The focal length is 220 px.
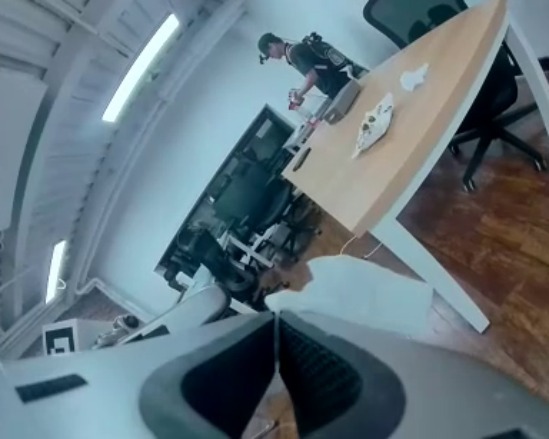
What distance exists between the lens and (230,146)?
3.22 metres

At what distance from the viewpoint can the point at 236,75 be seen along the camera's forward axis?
9.452ft

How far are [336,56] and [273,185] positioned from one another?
5.076 feet

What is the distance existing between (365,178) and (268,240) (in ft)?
9.61

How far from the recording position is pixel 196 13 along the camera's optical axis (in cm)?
228.2

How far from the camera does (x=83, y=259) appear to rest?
291.7 centimetres

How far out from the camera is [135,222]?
339.2cm

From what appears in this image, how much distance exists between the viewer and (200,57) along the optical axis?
2385 millimetres

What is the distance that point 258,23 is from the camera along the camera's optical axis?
7.875 ft

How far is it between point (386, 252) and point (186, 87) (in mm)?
3431

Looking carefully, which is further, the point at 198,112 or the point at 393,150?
the point at 198,112

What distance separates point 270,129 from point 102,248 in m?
3.81

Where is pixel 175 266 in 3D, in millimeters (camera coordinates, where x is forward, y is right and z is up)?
(3515, -1715, -826)

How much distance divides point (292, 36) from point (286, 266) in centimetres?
292.6

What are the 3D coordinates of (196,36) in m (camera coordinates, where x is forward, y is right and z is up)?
(2.160, -1.013, 2.346)

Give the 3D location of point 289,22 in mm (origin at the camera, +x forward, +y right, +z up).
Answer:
(2036, 180, 2389)

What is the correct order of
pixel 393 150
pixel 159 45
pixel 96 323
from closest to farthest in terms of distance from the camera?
pixel 96 323
pixel 393 150
pixel 159 45

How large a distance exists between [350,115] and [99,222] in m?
3.65

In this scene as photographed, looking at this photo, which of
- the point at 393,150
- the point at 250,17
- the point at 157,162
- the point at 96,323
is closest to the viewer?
the point at 96,323

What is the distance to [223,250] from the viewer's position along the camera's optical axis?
200.8 cm

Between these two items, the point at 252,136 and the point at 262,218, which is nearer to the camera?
the point at 262,218

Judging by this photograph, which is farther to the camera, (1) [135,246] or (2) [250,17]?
(1) [135,246]

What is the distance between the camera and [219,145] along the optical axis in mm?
3194
